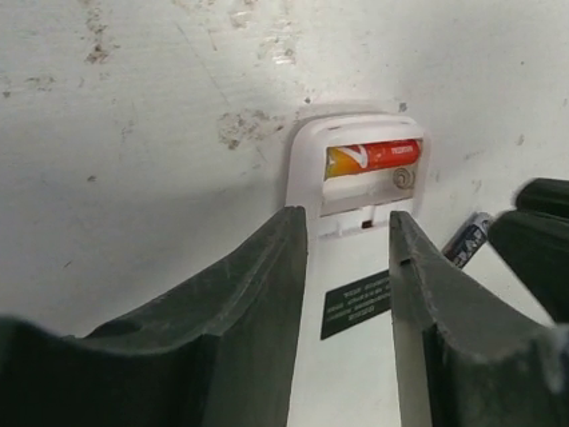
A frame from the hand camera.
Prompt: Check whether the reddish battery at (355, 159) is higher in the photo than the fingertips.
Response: Yes.

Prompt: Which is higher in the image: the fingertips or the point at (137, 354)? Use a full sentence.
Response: The fingertips are higher in the image.

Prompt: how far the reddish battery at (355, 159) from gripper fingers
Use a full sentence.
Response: The Euclidean distance from the gripper fingertips to the reddish battery at (355, 159) is 3.7 cm.

